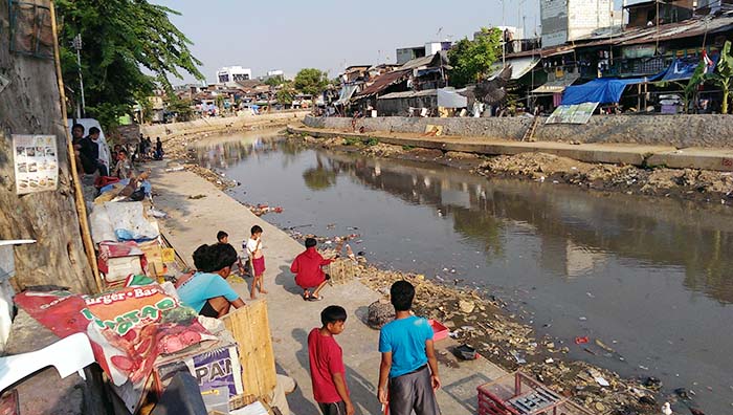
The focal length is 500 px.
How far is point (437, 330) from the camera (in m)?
6.10
